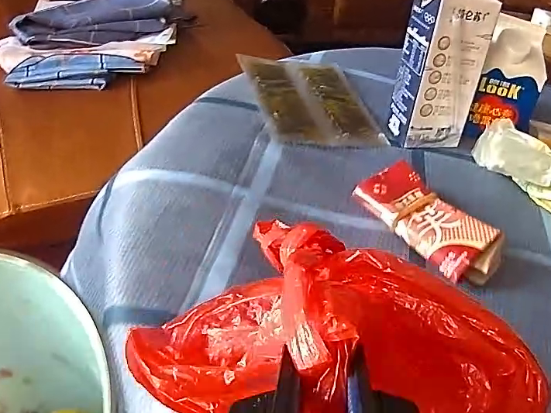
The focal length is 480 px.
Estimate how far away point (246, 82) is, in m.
0.383
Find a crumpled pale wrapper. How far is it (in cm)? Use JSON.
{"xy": [544, 174], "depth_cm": 32.5}
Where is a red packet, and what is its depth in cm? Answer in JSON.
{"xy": [428, 220], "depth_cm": 28.1}
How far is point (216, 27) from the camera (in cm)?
102.7
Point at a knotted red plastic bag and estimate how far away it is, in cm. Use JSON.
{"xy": [397, 344], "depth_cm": 12.2}
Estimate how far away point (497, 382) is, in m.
0.129
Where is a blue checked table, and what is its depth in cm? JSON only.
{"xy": [196, 197], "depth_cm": 27.7}
